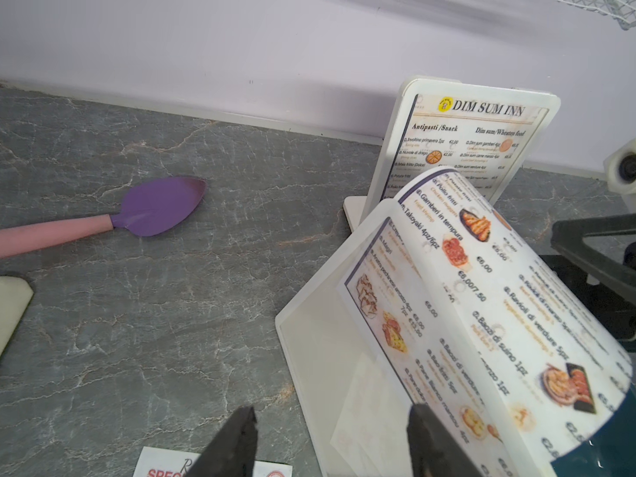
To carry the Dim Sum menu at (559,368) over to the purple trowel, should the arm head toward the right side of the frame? no
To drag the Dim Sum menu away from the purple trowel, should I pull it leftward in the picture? no
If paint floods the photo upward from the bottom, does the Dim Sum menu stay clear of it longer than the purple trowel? no
